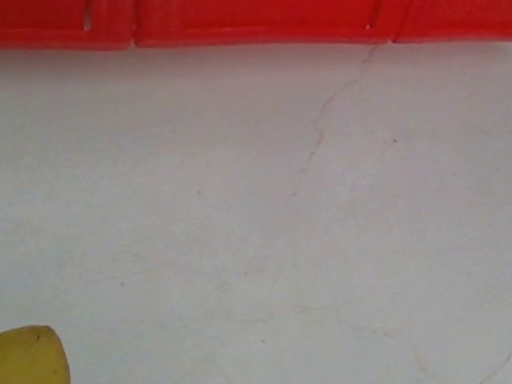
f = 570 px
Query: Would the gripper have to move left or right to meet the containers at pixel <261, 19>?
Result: left
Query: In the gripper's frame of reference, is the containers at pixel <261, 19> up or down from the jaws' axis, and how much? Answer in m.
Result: up by 0.016
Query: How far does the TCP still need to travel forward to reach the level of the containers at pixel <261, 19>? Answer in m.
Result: 0.160
